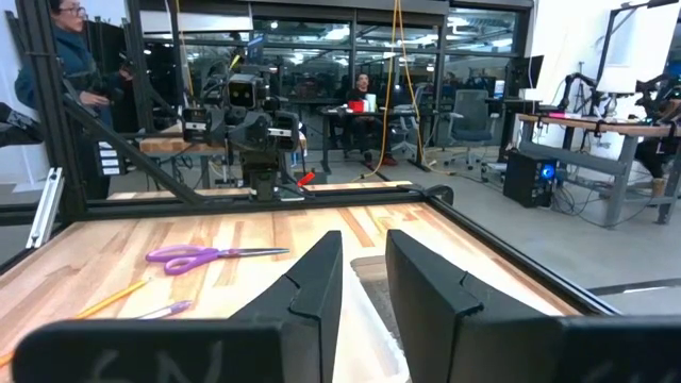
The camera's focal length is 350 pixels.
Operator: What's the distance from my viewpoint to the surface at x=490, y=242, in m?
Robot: 0.58 m.
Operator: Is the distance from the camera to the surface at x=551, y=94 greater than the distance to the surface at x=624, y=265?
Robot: Yes.
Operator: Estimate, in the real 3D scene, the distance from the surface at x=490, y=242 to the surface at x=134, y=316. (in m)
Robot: 0.53 m.
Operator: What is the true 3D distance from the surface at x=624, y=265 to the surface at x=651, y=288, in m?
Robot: 0.28 m.
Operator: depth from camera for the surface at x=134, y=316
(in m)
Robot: 0.41 m.
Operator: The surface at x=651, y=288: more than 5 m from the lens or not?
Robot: No.
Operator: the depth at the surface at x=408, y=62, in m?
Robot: 4.26 m.
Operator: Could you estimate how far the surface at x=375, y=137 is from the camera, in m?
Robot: 4.47 m.
